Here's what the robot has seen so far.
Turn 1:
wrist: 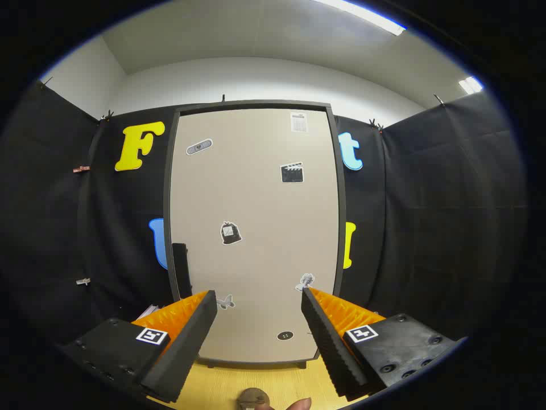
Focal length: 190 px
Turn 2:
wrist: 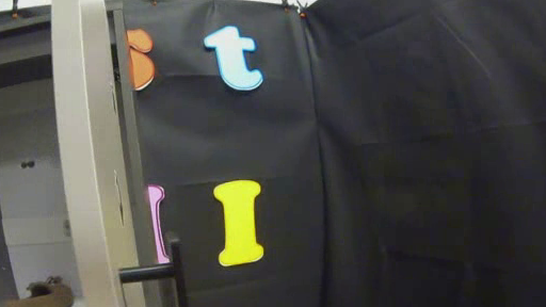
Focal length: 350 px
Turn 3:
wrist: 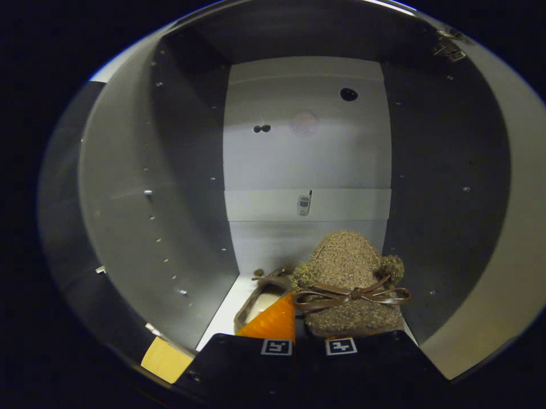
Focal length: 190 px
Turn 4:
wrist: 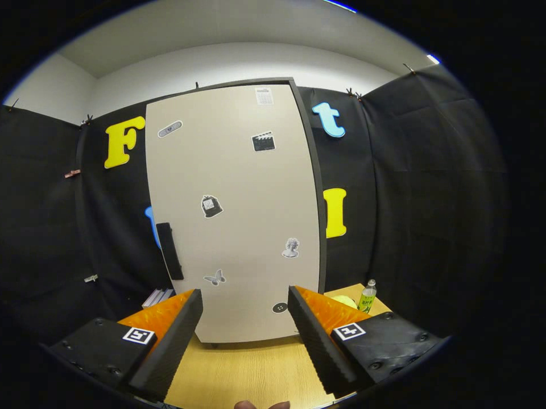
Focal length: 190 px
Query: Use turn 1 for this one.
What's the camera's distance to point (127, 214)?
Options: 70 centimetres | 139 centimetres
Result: 70 centimetres
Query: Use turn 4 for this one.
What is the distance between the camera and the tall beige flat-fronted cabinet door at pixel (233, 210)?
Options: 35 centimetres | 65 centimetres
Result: 35 centimetres
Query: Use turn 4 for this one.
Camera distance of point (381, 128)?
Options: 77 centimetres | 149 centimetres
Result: 77 centimetres
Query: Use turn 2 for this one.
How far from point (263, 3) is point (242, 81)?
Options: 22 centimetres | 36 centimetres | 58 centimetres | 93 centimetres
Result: 36 centimetres
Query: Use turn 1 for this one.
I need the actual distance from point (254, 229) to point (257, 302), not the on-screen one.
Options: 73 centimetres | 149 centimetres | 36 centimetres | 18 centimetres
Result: 18 centimetres
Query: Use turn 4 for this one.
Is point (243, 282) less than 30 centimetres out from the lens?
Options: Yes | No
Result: No
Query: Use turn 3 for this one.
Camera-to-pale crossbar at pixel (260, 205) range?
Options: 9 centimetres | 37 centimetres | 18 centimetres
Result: 37 centimetres
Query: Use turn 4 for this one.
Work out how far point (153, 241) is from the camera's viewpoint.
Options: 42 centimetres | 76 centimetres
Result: 76 centimetres
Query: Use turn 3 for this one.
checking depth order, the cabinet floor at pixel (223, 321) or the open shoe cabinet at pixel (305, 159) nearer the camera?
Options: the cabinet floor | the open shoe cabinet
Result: the cabinet floor
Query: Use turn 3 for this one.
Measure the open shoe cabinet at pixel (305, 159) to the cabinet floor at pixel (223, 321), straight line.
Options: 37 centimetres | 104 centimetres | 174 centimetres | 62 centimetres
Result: 37 centimetres
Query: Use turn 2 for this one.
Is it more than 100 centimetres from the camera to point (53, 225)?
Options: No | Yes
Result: No
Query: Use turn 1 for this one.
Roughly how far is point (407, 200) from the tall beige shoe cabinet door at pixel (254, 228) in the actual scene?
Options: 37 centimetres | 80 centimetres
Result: 80 centimetres
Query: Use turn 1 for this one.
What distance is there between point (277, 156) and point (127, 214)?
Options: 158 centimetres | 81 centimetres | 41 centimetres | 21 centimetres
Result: 81 centimetres
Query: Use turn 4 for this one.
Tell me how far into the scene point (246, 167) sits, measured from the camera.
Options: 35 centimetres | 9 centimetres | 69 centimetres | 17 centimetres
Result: 35 centimetres
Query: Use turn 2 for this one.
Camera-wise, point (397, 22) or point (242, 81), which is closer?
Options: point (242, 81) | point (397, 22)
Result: point (397, 22)
